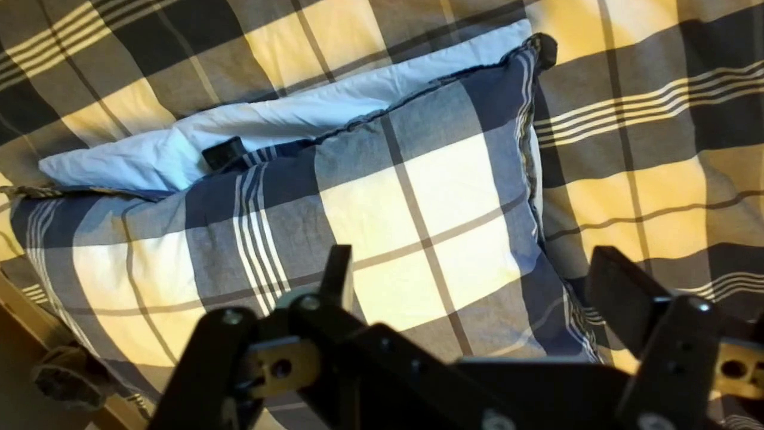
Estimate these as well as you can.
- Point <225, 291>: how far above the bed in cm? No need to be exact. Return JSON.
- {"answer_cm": 23}
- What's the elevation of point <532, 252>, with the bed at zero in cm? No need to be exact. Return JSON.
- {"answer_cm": 16}
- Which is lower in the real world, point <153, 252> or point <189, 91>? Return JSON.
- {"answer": "point <189, 91>"}
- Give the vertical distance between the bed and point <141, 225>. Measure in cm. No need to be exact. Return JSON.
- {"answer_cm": 18}
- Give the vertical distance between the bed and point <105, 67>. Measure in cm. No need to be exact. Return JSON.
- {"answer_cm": 0}
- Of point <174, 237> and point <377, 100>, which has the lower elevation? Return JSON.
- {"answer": "point <377, 100>"}
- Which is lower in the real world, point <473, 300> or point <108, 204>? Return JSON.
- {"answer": "point <108, 204>"}
